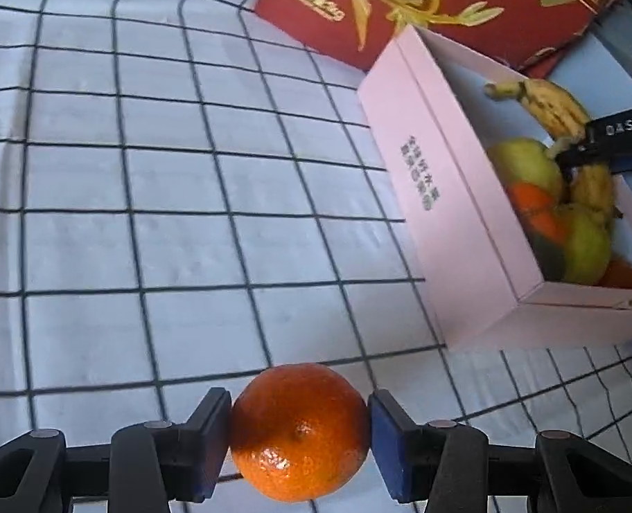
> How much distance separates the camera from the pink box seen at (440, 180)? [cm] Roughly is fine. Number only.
27
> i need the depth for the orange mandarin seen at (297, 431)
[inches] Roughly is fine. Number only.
5
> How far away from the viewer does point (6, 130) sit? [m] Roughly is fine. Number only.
0.20
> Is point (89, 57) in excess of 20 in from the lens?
no
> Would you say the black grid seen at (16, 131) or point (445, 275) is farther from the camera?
point (445, 275)
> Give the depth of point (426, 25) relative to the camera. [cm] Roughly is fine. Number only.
34
